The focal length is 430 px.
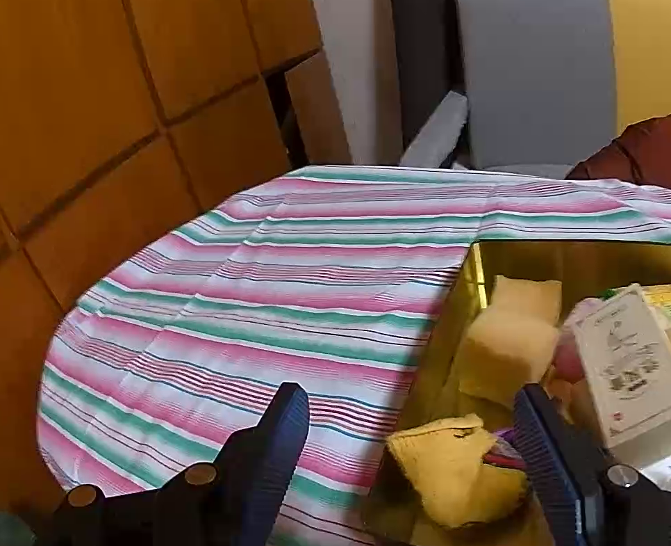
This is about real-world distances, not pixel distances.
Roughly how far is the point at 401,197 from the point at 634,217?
1.012 feet

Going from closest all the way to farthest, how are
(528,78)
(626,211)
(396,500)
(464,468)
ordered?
(464,468)
(396,500)
(626,211)
(528,78)

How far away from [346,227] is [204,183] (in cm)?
47.1

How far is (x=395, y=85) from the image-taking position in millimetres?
1304

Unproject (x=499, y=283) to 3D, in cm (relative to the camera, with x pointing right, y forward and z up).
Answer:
(13.3, 32.9, -0.9)

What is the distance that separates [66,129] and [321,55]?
3.069 feet

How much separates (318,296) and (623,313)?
0.309 meters

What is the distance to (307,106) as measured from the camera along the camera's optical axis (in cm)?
119.1

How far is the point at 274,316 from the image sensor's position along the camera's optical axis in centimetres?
44.7

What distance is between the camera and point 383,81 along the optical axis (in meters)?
1.312

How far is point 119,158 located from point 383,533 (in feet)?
2.373

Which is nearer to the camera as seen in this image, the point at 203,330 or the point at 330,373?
the point at 330,373

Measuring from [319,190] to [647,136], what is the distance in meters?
0.536

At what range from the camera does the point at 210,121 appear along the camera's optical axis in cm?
88.6

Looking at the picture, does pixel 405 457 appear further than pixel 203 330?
No

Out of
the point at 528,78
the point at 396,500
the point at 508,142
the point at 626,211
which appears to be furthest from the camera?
the point at 508,142

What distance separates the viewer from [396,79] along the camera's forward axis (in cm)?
129.0

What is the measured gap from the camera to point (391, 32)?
119.3 centimetres

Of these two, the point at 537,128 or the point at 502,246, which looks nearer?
the point at 502,246

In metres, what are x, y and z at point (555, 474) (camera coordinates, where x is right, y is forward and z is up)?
(0.043, 0.072, -0.042)

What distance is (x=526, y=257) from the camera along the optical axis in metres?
0.349

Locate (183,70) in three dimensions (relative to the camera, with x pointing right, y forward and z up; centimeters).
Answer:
(-33.5, 78.8, 41.6)

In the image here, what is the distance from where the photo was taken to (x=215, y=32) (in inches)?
33.53
